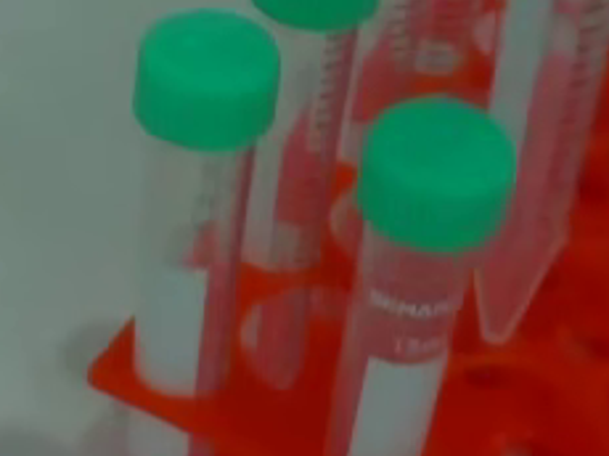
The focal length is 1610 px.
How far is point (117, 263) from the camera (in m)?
0.36
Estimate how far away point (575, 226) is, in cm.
31.3
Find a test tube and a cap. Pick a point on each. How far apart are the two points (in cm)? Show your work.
Test tube: at (207, 75), depth: about 22.3 cm
Cap: at (438, 176), depth: about 21.0 cm
Offset in the image plane: about 3.3 cm
Depth offset = 22.3 - 21.0 = 1.3 cm
Distance = sqrt(offset in the image plane^2 + depth offset^2) = sqrt(3.3^2 + 1.3^2) = 3.5 cm
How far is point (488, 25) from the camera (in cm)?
35.0
